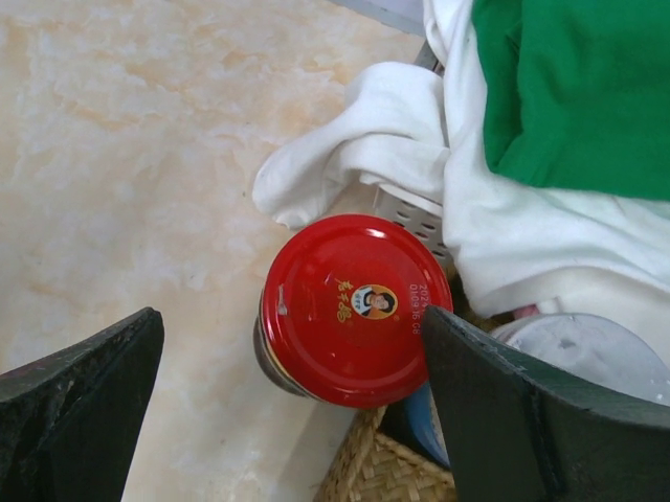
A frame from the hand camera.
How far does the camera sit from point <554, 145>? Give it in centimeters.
19.4
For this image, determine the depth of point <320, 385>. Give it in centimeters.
14.1
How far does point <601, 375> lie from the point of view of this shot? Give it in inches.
5.3
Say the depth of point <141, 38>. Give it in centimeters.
35.3
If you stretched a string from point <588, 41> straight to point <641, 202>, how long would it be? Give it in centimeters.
7.0
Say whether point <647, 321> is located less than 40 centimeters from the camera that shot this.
yes
